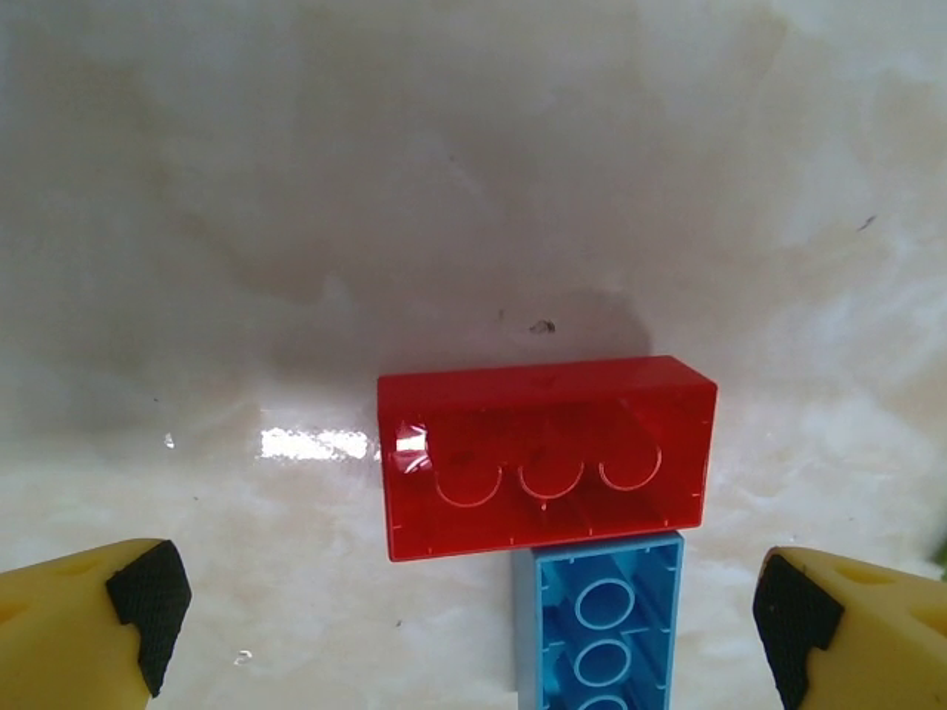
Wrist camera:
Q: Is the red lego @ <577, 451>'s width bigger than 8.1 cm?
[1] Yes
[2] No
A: 2
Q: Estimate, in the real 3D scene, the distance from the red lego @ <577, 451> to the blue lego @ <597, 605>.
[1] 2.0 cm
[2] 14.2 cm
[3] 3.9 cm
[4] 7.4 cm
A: 3
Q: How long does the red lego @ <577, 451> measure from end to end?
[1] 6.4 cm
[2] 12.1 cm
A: 1
